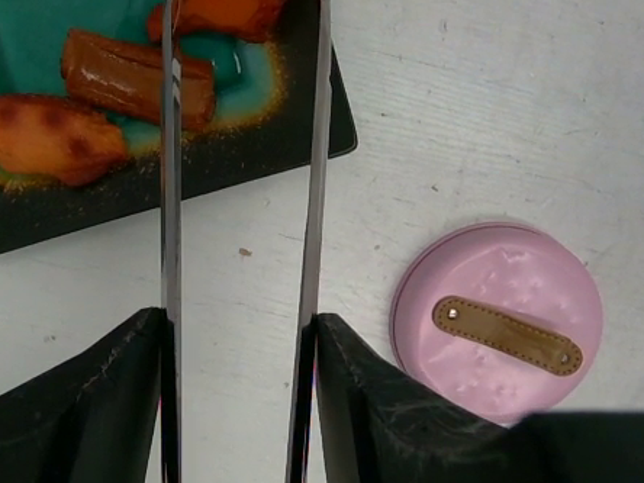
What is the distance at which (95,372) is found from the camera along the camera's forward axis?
0.314 ft

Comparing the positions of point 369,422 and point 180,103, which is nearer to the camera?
point 369,422

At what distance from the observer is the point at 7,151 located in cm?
25.5

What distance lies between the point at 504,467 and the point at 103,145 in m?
0.259

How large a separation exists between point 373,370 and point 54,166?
0.713 ft

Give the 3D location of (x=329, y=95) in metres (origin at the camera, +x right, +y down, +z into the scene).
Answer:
(0.003, -0.068, 0.270)

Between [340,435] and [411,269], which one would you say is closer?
[340,435]

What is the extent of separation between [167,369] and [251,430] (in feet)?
0.630

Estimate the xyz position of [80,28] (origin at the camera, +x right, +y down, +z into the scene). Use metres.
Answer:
(-0.117, -0.104, 0.268)

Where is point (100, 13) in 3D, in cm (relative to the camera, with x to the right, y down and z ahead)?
(-10.7, -11.0, 26.8)

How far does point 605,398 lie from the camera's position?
13.53 inches

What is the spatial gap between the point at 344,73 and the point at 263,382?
0.174 m

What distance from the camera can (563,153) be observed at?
0.315 meters

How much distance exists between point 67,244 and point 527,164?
24.9cm

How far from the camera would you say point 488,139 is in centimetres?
31.0

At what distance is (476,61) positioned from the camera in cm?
30.2

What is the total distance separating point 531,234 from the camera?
0.305m

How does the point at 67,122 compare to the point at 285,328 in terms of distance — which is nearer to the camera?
the point at 67,122

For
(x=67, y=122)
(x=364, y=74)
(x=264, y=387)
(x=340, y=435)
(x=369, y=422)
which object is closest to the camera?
(x=369, y=422)

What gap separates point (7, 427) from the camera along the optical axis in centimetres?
7.0

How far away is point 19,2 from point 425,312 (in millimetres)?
253

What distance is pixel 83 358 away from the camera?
10.3cm

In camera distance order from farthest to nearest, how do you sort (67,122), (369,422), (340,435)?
(67,122) → (340,435) → (369,422)
